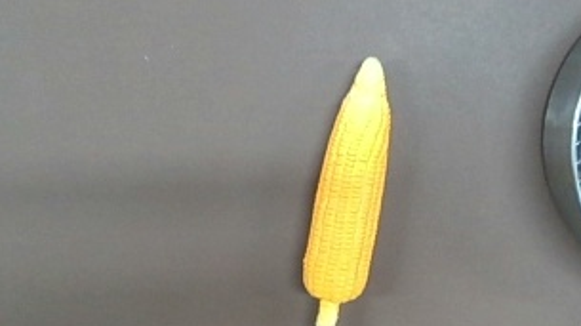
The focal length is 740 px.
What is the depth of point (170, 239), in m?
0.583
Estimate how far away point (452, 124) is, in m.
0.558
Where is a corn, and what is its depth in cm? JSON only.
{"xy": [343, 216], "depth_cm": 53.0}
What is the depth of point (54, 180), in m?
0.578
